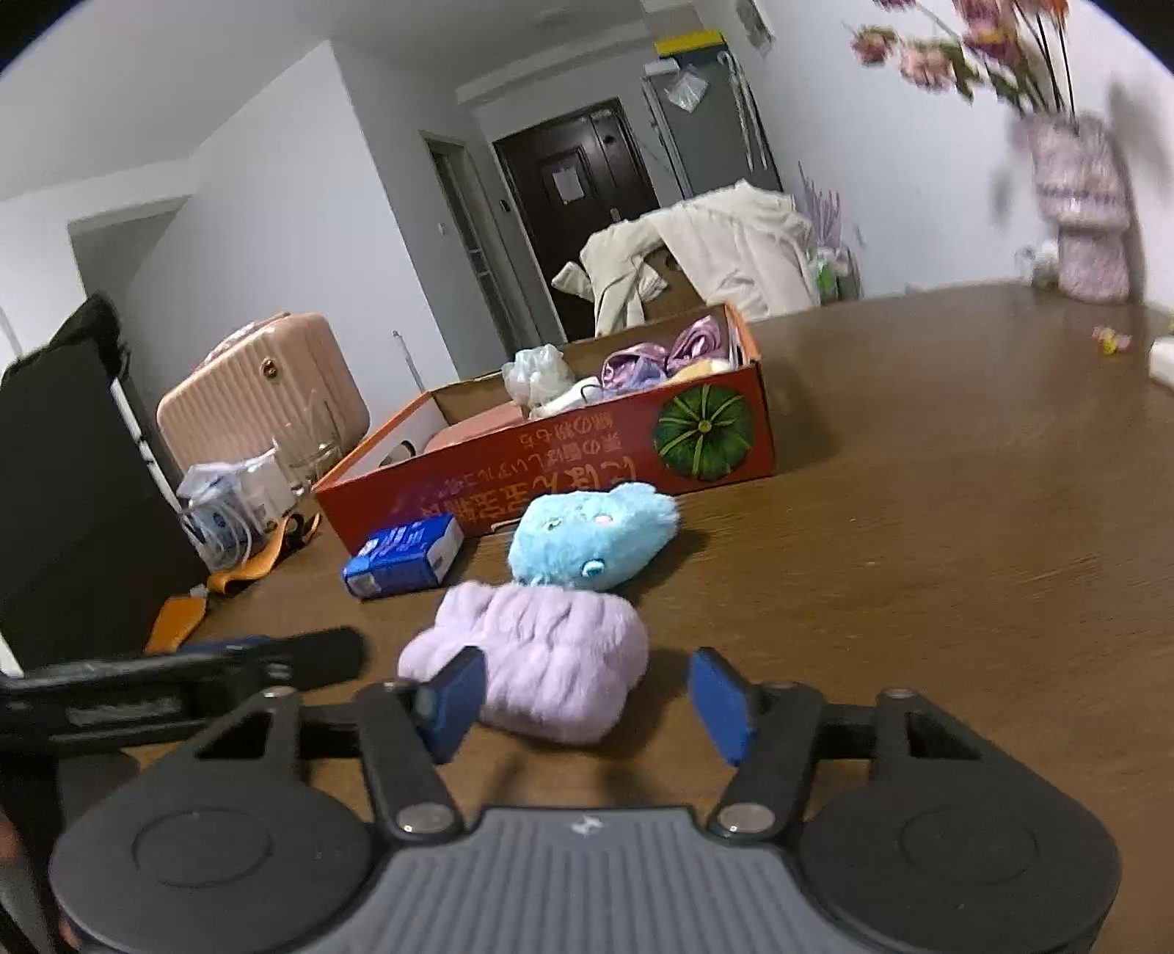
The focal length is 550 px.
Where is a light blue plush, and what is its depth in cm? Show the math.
Pixel: (590, 535)
Endpoints: (508, 553), (679, 527)
Size in pixels = √((679 − 508)² + (553 − 527)²) = 173 px
Actual size ≈ 8.6 cm
Depth = focal length × actual size / size in pixels = 550 × 8.6 / 173 = 27.3 cm
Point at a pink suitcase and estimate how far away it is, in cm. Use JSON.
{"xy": [257, 396], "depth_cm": 63.5}
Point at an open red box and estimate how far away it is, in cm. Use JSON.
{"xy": [587, 462], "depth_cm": 32.3}
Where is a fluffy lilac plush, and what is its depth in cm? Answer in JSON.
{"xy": [544, 660], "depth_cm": 18.3}
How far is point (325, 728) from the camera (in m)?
0.080
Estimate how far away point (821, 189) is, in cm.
174.7
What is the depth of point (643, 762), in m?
0.177
